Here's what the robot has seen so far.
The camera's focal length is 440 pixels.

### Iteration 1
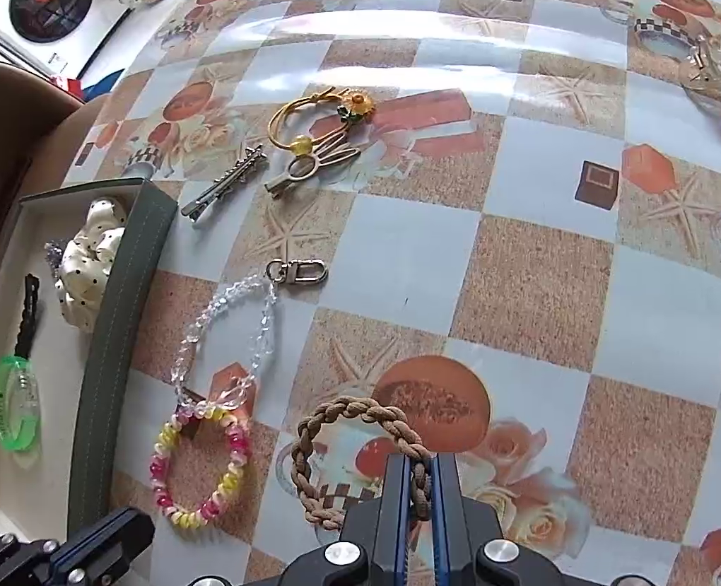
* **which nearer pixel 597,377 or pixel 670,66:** pixel 597,377

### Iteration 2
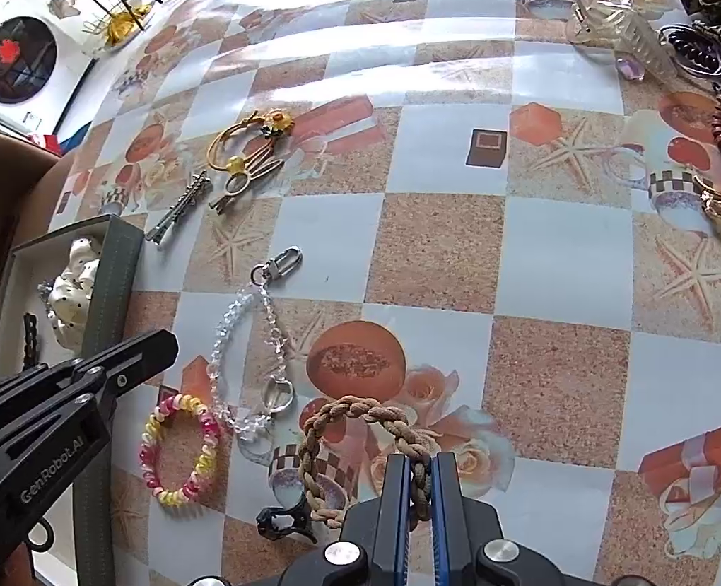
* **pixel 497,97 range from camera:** 23.3 cm

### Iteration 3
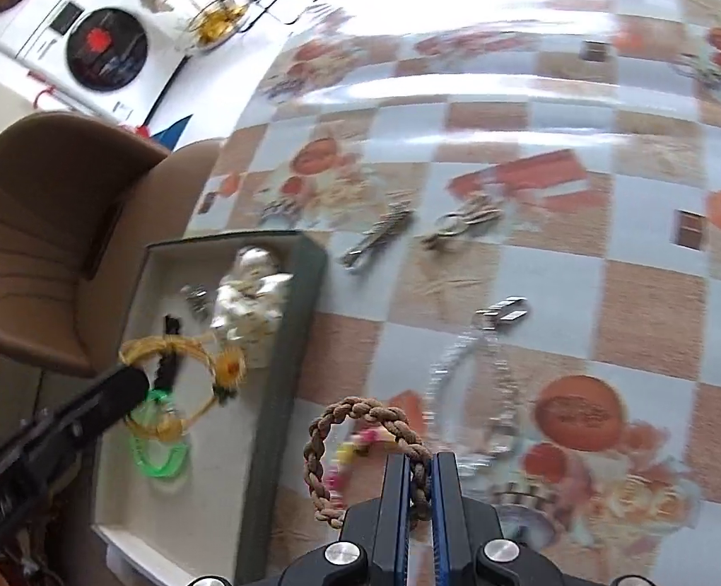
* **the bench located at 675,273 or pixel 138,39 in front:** the bench located at 675,273

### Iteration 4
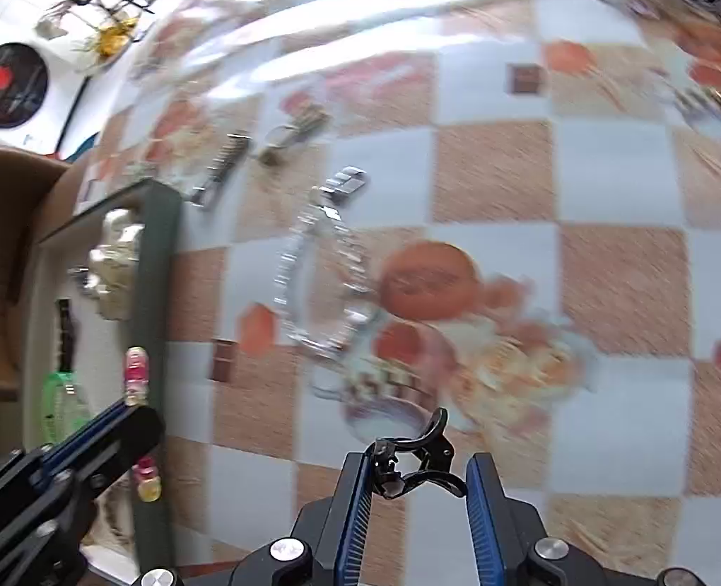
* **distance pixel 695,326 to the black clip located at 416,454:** 14.6 cm

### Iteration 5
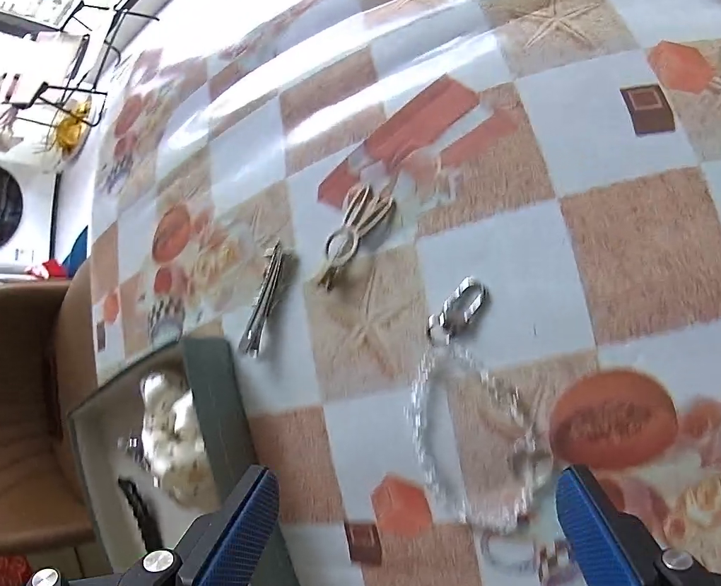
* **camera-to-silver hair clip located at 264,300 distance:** 23.4 cm
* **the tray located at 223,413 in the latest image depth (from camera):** 22.9 cm
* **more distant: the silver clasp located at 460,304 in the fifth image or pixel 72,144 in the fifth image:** pixel 72,144 in the fifth image
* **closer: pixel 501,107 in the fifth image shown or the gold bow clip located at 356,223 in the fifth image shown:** pixel 501,107 in the fifth image shown
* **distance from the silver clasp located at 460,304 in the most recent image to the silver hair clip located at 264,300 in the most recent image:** 10.8 cm
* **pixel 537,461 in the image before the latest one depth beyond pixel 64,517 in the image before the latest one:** 7.2 cm
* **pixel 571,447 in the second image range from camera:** 16.7 cm
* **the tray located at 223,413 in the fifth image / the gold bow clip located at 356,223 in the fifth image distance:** 12.6 cm
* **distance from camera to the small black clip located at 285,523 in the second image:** 19.4 cm
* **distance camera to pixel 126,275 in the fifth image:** 33.4 cm
